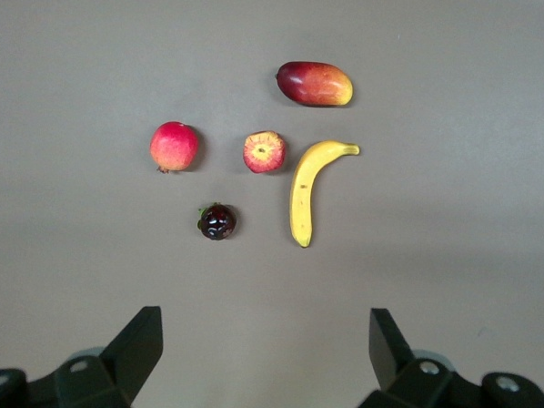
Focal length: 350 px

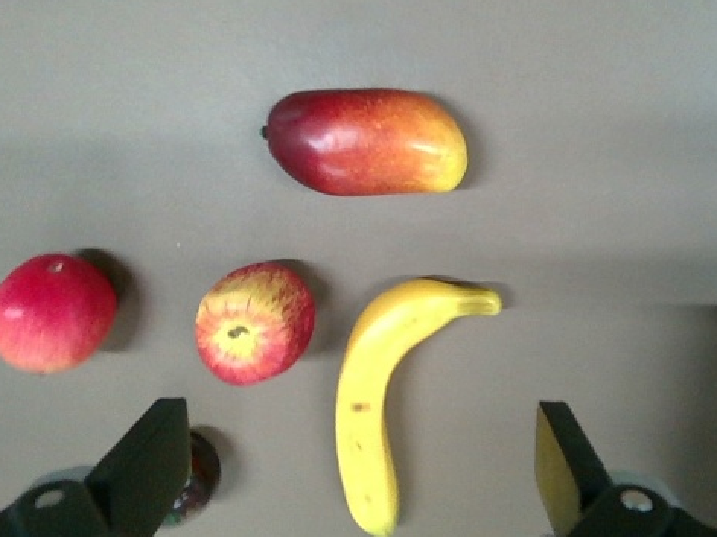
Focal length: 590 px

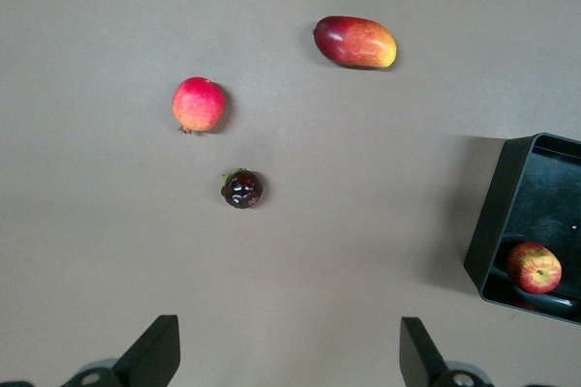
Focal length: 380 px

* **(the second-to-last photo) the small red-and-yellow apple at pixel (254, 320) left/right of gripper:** Left
